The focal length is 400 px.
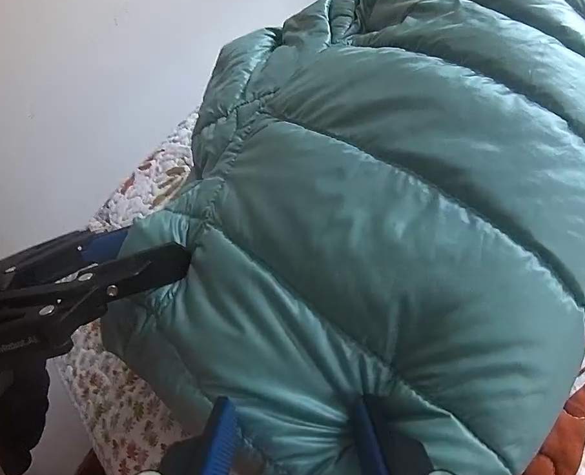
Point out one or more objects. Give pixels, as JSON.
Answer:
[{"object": "jacket", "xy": [424, 180]}]

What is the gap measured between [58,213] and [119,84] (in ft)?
1.17

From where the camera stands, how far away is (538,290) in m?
0.10

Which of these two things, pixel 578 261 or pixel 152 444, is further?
pixel 152 444

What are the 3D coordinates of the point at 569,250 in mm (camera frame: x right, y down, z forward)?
(86, 0, 102)

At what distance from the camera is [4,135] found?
2.390 feet

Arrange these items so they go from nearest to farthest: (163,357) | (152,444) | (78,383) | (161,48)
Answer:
(163,357) < (152,444) < (78,383) < (161,48)

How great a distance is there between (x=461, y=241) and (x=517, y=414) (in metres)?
0.05

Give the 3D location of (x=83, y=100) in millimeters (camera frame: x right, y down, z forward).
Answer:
(-508, -362, 840)

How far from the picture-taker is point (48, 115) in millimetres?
787

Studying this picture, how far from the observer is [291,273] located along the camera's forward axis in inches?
5.15

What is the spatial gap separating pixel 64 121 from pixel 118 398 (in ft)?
2.70

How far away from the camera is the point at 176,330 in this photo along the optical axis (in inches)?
5.53

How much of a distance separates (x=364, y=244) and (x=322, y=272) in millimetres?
16

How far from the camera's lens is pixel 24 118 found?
2.461 ft

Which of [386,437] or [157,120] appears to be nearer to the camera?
[386,437]

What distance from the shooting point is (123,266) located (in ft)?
0.47

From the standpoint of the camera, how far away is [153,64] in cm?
93.9
